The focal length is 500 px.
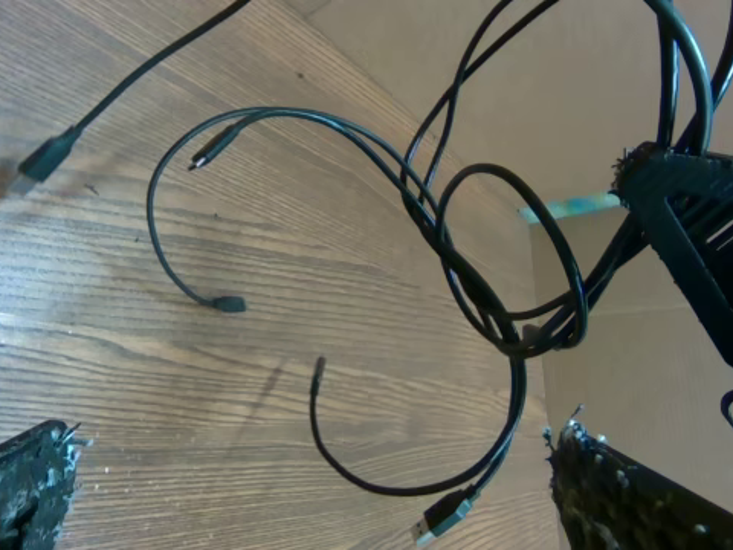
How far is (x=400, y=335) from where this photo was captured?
60.6cm

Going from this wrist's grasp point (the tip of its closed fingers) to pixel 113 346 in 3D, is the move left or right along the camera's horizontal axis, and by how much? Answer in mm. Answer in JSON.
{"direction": "left", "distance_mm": 154}

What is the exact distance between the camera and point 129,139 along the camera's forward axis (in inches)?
13.39

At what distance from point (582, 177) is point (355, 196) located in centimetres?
55.6

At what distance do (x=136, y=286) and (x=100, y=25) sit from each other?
0.619 feet

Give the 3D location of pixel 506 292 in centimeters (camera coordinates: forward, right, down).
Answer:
(93.4, 25.3, 3.2)

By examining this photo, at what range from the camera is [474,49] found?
2.006 ft

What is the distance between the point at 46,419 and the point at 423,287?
1.597ft

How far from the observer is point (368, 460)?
0.514m

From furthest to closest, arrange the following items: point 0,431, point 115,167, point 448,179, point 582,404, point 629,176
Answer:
point 582,404
point 448,179
point 115,167
point 0,431
point 629,176

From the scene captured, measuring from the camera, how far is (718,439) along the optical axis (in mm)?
865

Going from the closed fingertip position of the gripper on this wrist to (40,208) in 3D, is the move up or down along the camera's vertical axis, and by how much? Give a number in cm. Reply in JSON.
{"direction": "up", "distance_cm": 7.4}

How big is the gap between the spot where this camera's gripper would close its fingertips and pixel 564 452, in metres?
0.047

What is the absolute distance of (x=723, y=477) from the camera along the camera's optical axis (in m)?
0.851

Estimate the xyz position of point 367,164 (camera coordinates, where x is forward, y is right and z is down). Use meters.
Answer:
(0.606, 0.000, -0.134)

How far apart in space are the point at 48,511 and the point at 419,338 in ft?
1.881

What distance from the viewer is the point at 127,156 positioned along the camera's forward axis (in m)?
0.337

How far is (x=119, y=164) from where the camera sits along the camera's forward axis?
33.1cm

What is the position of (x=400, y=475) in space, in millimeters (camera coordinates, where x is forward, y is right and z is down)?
(557, 37, 224)

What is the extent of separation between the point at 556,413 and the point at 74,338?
94.3 cm

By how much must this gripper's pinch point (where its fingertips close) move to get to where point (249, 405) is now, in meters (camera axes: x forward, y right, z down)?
(0.298, -0.085, 0.071)

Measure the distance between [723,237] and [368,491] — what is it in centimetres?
41.5

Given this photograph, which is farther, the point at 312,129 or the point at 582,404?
the point at 582,404

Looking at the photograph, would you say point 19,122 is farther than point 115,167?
No

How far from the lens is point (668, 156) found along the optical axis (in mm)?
175

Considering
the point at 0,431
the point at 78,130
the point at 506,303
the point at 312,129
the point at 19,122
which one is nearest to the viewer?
the point at 0,431
